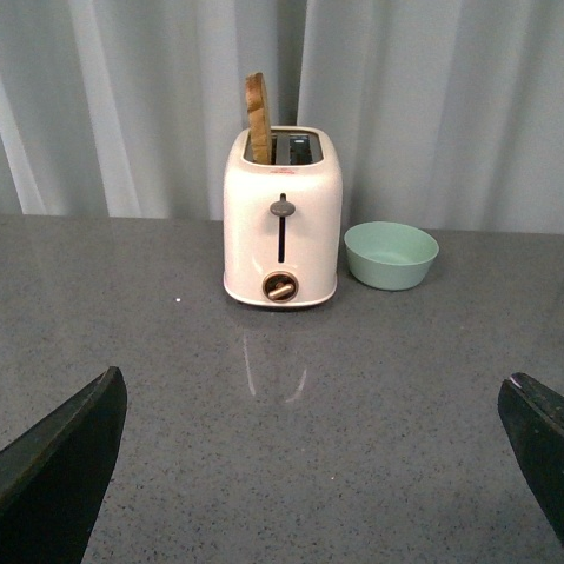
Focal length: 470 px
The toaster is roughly 12.3 centimetres across.
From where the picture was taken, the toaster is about 45.4 centimetres away.
